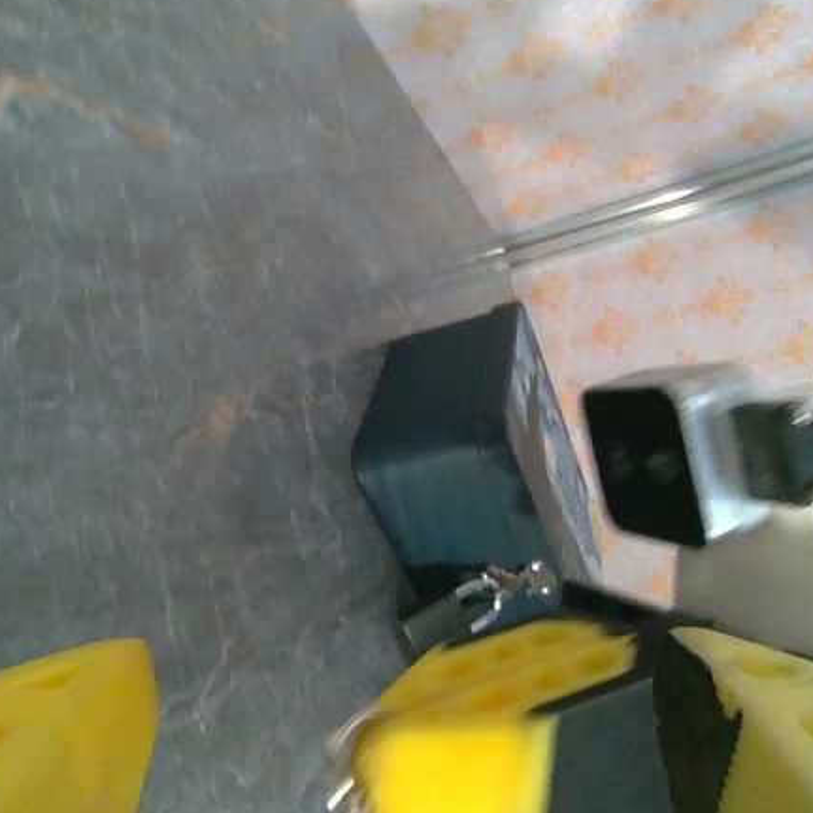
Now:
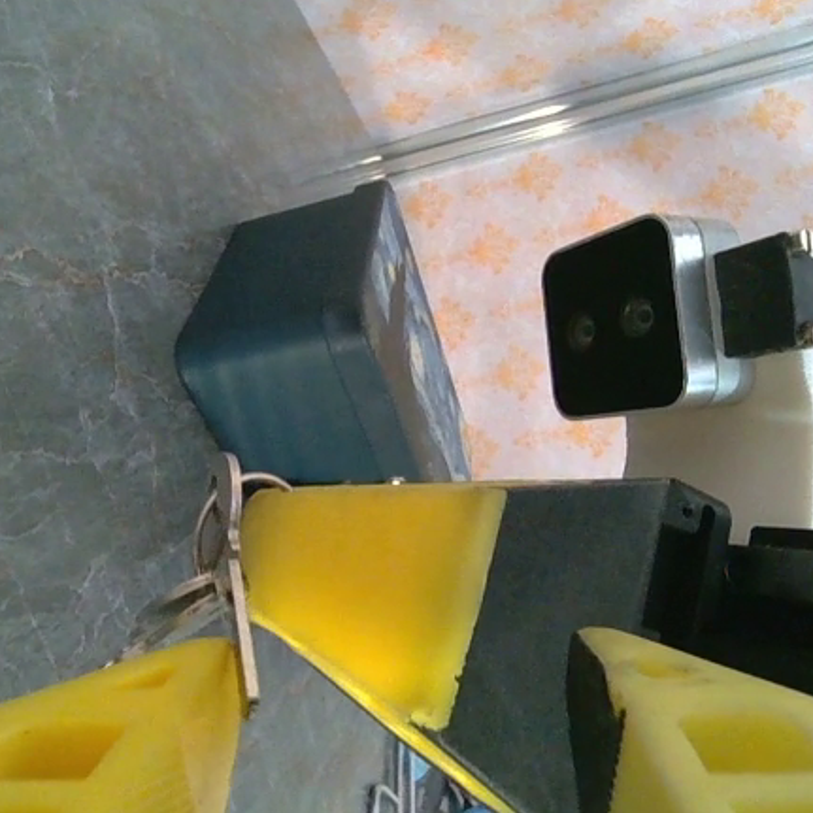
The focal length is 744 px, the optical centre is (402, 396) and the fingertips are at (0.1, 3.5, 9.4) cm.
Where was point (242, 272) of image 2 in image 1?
[401, 387]
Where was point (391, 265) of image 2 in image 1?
[526, 376]
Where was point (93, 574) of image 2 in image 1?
[302, 641]
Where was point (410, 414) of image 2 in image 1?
[546, 508]
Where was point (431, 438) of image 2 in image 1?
[564, 526]
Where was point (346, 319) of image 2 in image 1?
[492, 431]
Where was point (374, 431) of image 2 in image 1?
[516, 524]
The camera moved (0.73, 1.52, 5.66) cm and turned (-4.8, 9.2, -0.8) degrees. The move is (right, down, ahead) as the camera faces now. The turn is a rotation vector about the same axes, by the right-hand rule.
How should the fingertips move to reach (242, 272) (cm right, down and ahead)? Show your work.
In image 1: (401, 387)
Lens distortion: small
With the camera's turn undone = (401, 387) rotated by (4.8, -9.2, 0.8) degrees = (281, 323)
Shift in y = 323 - 272 = 51 px
Pixels from centre = 323 - 396 = -73 px
Depth = (focal length × move down - pixels from centre × move ahead) / shift = (744 × 1.52 - (-73) × 5.66) / 51 = (1130.88 - (-413.18)) / 51 = 1544.06 / 51 = 30.3 cm
Right of the camera = (x - centre x) × depth / focal length = (242 - 402) × 30.3 / 744 = -6.5 cm
Down from the camera = (y - centre y) × depth / focal length = (272 - 396) × 30.3 / 744 = -5.1 cm
Offset = (right, down, depth) - fingertips = (-6.5, -5.1, 30.3) - (0.1, 3.5, 9.4) = (-6.6, -8.6, 20.9) cm
Would the fingertips close on that exact spot? no
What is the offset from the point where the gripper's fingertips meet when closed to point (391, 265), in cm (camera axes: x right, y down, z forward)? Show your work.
In image 1: (526, 376)
Lens distortion: small
With the camera's turn undone = (526, 376) rotated by (4.8, -9.2, 0.8) degrees = (406, 315)
Shift in y = 315 - 265 = 50 px
Pixels from centre = 315 - 396 = -81 px
Depth = (focal length × move down - pixels from centre × move ahead) / shift = (744 × 1.52 - (-81) × 5.66) / 50 = (1130.88 - (-458.46)) / 50 = 1589.34 / 50 = 31.8 cm
Right of the camera = (x - centre x) × depth / focal length = (391 - 402) × 31.8 / 744 = -0.5 cm
Down from the camera = (y - centre y) × depth / focal length = (265 - 396) × 31.8 / 744 = -5.6 cm
Offset = (right, down, depth) - fingertips = (-0.5, -5.6, 31.8) - (0.1, 3.5, 9.4) = (-0.6, -9.1, 22.4) cm
Would the fingertips close on that exact spot? no
